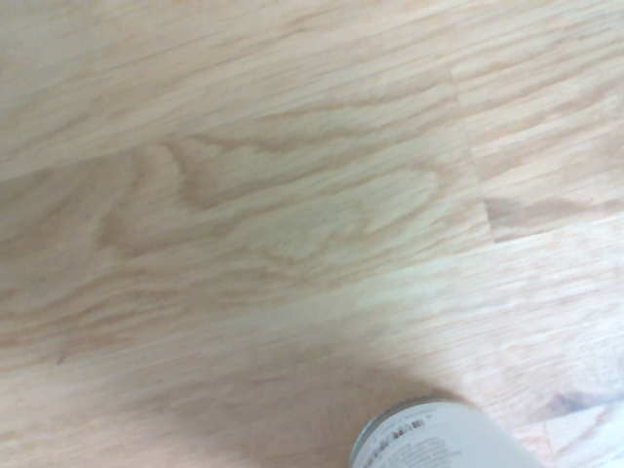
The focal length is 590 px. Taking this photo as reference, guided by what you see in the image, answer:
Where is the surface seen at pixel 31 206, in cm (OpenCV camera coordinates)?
(-7.7, -0.6, 16.3)

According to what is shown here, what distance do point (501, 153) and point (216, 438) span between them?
0.112 m

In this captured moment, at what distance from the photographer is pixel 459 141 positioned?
0.546 ft

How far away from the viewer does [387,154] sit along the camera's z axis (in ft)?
0.544

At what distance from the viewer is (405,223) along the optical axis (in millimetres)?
166

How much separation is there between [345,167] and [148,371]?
79 millimetres

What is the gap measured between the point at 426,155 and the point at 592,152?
0.047 meters

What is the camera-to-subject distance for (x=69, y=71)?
0.163 meters

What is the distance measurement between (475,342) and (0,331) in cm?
13.1

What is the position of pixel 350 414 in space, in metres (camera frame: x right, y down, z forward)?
(0.010, 0.052, 0.165)

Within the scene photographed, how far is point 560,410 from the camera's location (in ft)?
0.548

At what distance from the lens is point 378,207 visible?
0.543ft

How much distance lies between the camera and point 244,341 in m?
0.165

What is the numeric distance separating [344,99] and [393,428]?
0.292 ft

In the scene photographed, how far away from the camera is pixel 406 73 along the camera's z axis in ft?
0.544

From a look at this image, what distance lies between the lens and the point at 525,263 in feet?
0.547

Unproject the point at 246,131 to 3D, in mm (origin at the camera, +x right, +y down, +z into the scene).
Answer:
(-19, -27, 165)
